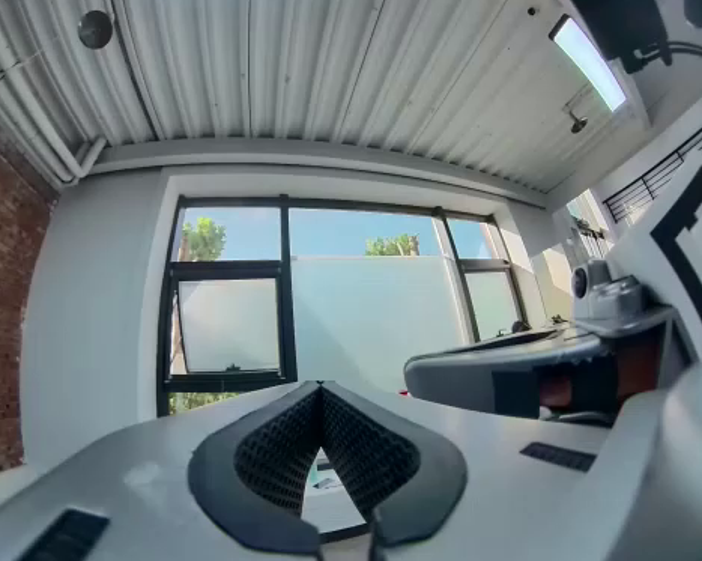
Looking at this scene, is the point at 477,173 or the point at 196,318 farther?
the point at 477,173

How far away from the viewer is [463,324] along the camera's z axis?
7.080 feet

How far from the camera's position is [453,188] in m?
2.242

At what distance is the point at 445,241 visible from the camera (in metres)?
2.365

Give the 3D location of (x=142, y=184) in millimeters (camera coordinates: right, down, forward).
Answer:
(-1536, -726, 1179)

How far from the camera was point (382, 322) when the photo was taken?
1.868 meters

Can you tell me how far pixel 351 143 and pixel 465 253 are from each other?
168.9 centimetres

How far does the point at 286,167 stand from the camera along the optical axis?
1.625 metres

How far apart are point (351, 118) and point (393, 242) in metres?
1.157

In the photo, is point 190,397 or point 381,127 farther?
point 381,127

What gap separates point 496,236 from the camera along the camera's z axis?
272.0 cm

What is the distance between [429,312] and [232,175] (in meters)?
2.029

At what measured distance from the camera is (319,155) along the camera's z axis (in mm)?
1629

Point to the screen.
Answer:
(372, 316)

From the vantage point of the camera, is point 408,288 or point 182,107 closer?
point 182,107

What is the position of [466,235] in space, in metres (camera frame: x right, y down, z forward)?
(1.382, -0.521, 2.584)

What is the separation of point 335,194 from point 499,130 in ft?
5.630

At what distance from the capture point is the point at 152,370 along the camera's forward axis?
1.048 meters
